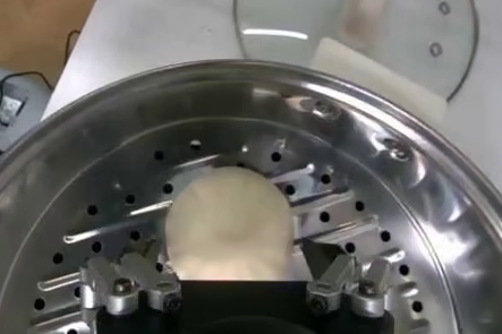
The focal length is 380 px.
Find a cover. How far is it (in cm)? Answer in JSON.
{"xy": [347, 5], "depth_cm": 41.1}
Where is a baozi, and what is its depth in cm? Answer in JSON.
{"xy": [228, 221], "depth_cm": 20.0}
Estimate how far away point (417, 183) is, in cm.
20.9
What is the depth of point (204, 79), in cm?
18.5
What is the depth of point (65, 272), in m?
0.23
